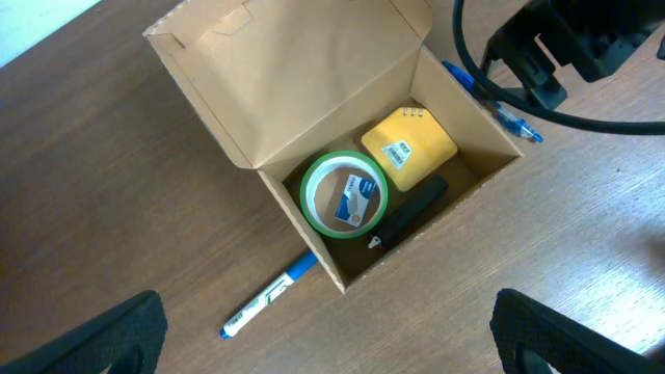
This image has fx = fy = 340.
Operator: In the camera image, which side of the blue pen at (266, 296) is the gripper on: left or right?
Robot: right
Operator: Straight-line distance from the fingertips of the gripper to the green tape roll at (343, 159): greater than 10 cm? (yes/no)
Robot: Yes.
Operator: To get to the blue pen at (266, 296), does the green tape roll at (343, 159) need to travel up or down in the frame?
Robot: down
